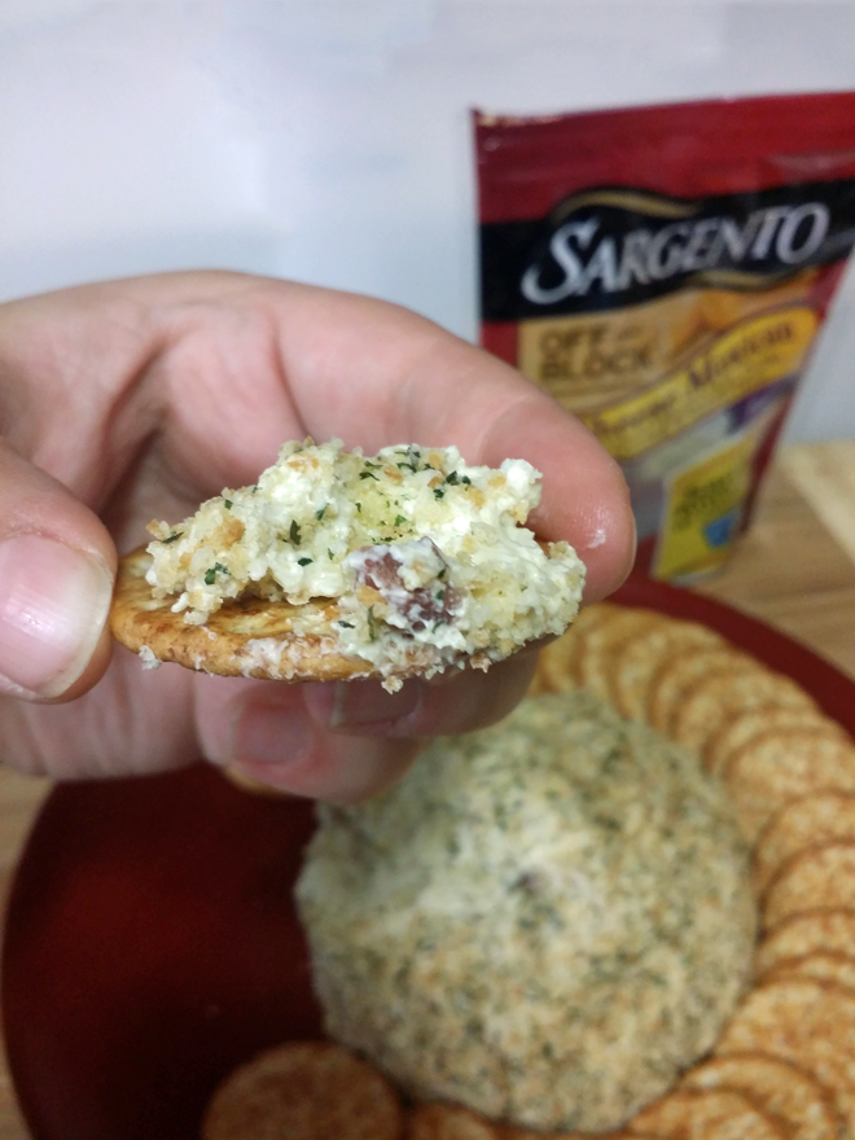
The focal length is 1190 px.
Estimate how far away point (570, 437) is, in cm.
18.5
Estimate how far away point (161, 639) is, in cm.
14.4
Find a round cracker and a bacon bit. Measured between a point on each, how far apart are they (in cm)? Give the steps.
Round cracker: pixel (232, 632), depth ~ 14.3 cm
Bacon bit: pixel (404, 599), depth ~ 13.9 cm
Offset across the image ~ 2.1 cm
Depth offset = 14.3 - 13.9 = 0.4 cm
Distance = sqrt(offset across the image**2 + depth offset**2) = sqrt(2.1**2 + 0.4**2) = 2.1 cm
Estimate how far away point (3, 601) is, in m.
0.151
